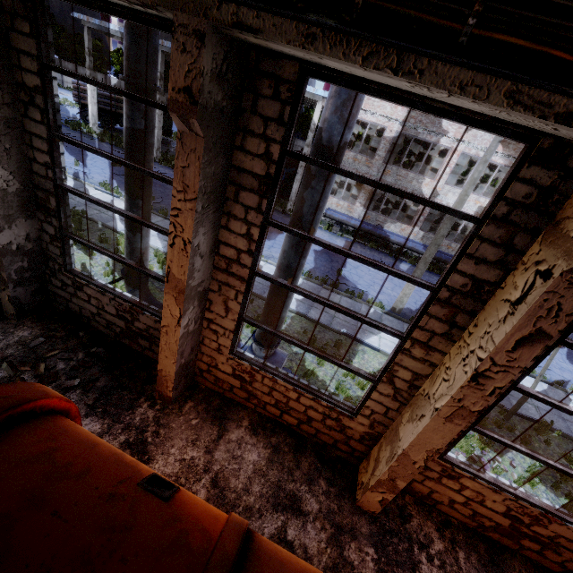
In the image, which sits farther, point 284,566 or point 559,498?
point 559,498

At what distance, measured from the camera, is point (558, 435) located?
31.5 ft

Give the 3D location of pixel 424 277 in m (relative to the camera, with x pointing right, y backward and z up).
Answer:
(9.14, -18.92, 0.56)

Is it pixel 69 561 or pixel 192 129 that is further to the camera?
pixel 192 129

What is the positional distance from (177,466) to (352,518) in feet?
11.0

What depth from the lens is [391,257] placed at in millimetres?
20578

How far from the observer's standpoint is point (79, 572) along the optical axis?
2.49 metres

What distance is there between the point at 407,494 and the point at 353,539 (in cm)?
173

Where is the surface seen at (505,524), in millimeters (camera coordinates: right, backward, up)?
(4202, -5500, -4563)

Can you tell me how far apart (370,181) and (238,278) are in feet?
8.99

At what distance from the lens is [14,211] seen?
5.91 metres

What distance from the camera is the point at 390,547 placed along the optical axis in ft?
16.7

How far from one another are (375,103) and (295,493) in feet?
73.7

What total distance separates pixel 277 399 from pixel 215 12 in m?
6.17

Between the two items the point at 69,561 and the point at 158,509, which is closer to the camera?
the point at 69,561

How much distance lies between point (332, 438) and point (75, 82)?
36107mm

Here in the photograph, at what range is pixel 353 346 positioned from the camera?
10.5m

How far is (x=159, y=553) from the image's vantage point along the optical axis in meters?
2.72

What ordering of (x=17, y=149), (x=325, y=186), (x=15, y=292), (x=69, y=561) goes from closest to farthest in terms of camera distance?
(x=69, y=561) < (x=325, y=186) < (x=17, y=149) < (x=15, y=292)

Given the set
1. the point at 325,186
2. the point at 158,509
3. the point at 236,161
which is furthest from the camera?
the point at 325,186

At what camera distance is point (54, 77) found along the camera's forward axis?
5090 millimetres

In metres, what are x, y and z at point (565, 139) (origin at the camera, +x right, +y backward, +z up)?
(2.99, -3.08, 1.58)

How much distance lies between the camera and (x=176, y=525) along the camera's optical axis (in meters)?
2.99
